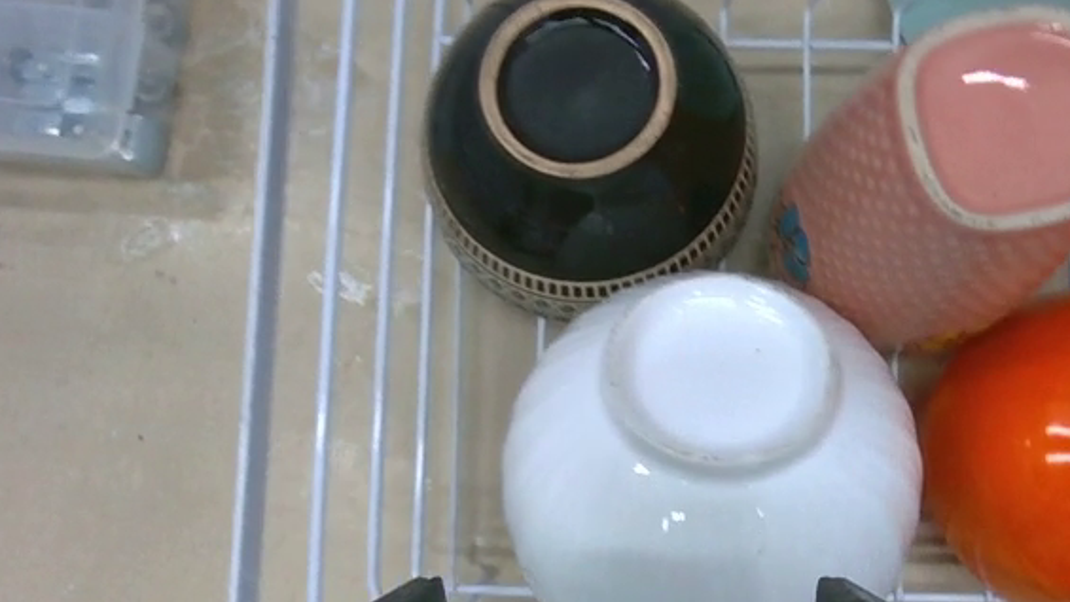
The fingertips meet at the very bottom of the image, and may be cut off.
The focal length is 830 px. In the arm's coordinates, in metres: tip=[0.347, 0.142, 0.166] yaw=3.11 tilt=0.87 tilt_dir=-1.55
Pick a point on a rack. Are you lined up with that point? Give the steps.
Rack: at (444, 330)
Spot straight below the gripper: (637, 571)
Error right in the image ≈ -0.077 m
Error up in the image ≈ 0.079 m
Image right, in the arm's axes = (cos(yaw), sin(yaw)) = (cos(3.11), sin(3.11)) = (-1.000, 0.032)
Image up, in the arm's axes = (-sin(yaw), cos(yaw)) = (-0.032, -1.000)
Move = error right × image right + error up × image up = -0.077 × (-1.000, 0.032) + 0.079 × (-0.032, -1.000) = (0.074, -0.081) m
New position = tip + move = (0.347, 0.142) + (0.074, -0.081) = (0.421, 0.061) m
Distance to move = √(0.074² + (-0.081)²) = 0.110 m
Lined up (within 0.02 m)? 0.110 ≥ 0.02, so no
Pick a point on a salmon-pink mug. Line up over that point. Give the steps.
Salmon-pink mug: at (957, 175)
Spot straight below the gripper: (637, 571)
Error right in the image ≈ 0.069 m
Error up in the image ≈ 0.083 m
Image right, in the arm's axes = (cos(yaw), sin(yaw)) = (cos(3.11), sin(3.11)) = (-1.000, 0.032)
Image up, in the arm's axes = (-sin(yaw), cos(yaw)) = (-0.032, -1.000)
Move = error right × image right + error up × image up = 0.069 × (-1.000, 0.032) + 0.083 × (-0.032, -1.000) = (-0.072, -0.081) m
New position = tip + move = (0.347, 0.142) + (-0.072, -0.081) = (0.275, 0.061) m
Distance to move = √((-0.072)² + (-0.081)²) = 0.108 m
Lined up before the move (within 0.02 m)? 0.108 ≥ 0.02, so no
